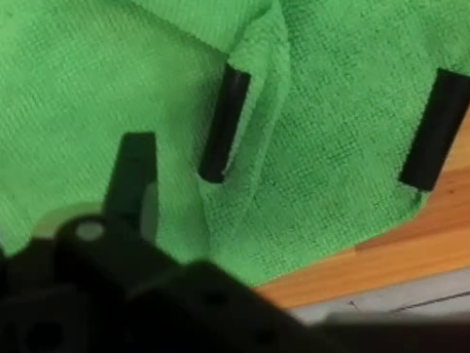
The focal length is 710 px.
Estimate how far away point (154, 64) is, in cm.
24.1
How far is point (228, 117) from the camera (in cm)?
23.9
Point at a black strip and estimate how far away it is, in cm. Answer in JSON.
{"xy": [454, 88], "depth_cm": 25.5}
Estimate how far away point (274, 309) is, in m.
0.09
